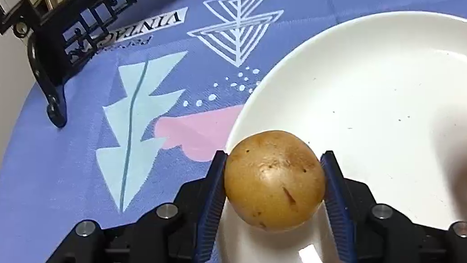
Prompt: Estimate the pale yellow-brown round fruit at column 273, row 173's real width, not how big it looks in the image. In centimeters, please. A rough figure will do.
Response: About 4 cm.

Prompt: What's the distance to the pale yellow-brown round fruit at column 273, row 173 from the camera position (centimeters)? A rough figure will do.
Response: About 10 cm.

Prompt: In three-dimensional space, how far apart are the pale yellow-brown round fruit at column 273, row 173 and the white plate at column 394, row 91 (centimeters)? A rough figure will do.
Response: About 13 cm.

